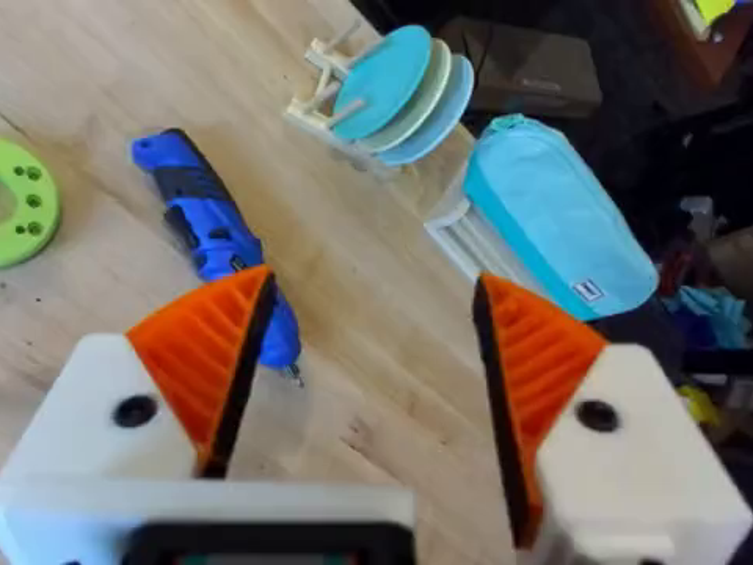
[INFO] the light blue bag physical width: 0.098 metres
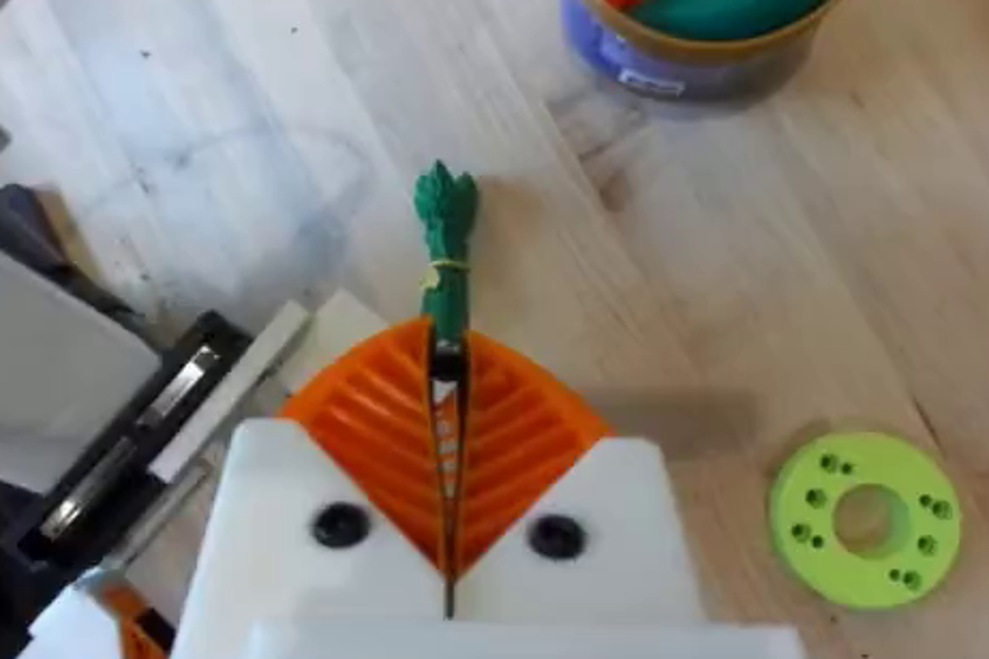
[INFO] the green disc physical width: 0.091 metres
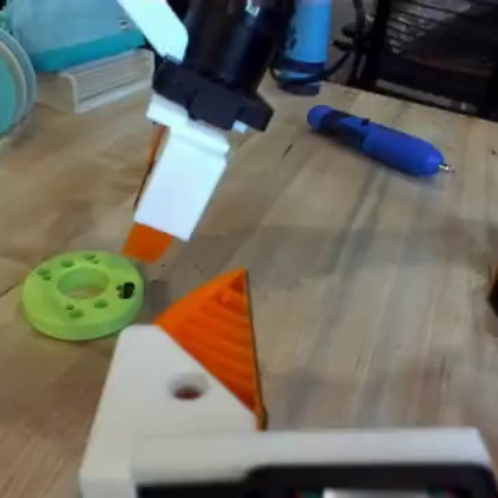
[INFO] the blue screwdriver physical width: 0.045 metres
